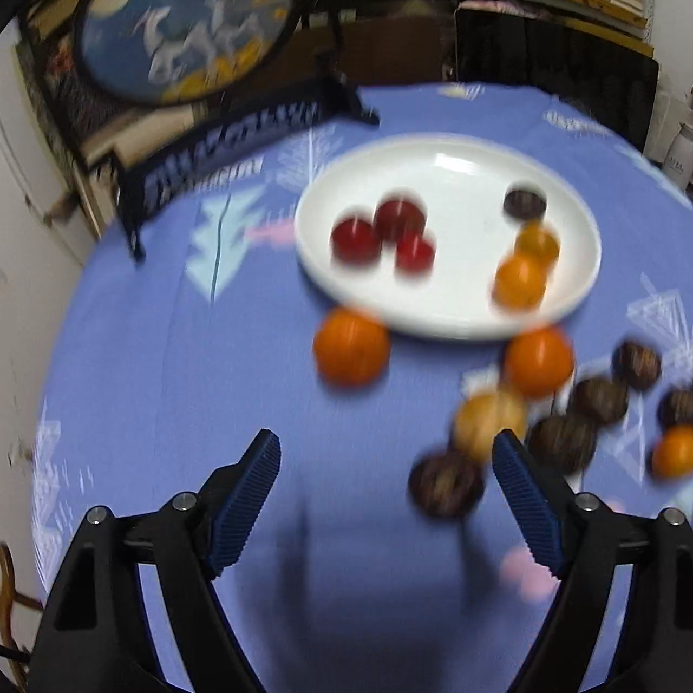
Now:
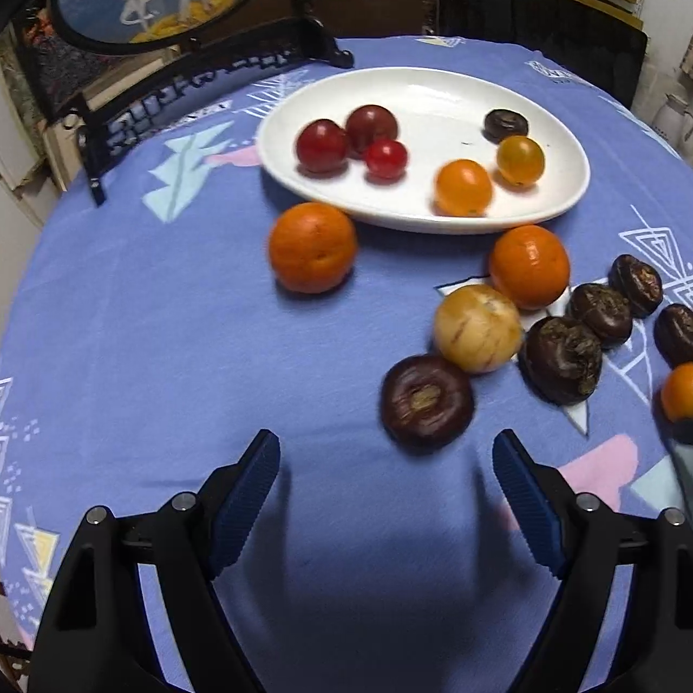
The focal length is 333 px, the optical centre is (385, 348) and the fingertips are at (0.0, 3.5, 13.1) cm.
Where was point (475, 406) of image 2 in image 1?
[485, 485]
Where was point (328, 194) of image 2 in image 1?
[362, 292]
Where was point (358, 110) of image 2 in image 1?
[387, 201]
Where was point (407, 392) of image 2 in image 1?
[430, 477]
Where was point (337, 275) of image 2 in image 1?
[372, 373]
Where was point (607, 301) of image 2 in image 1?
[604, 392]
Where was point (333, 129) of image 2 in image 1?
[365, 228]
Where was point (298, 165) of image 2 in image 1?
[333, 258]
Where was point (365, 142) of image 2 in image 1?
[395, 233]
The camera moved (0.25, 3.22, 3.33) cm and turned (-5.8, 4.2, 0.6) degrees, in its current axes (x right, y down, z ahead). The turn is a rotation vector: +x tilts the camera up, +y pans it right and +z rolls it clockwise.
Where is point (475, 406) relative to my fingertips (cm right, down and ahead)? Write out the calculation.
Same point in image 1: (485, 485)
Lens distortion: too large to triangulate
Estimated depth ≈ 13.9 cm
Right of the camera ≈ 3.9 cm
Down from the camera ≈ 2.5 cm
Offset = (right, down, depth) - fingertips = (3.9, 2.5, 13.9) - (0.0, 3.5, 13.1) = (3.9, -1.0, 0.8) cm
If I closed now, would that point be between the fingertips? maybe
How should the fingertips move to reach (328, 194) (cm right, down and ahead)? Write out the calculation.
Same point in image 1: (362, 292)
Lens distortion: too large to triangulate
Estimated depth ≈ 19.7 cm
Right of the camera ≈ -3.7 cm
Down from the camera ≈ -10.0 cm
Offset = (right, down, depth) - fingertips = (-3.7, -10.0, 19.7) - (0.0, 3.5, 13.1) = (-3.7, -13.5, 6.6) cm
If I closed now, would that point be between the fingertips? no
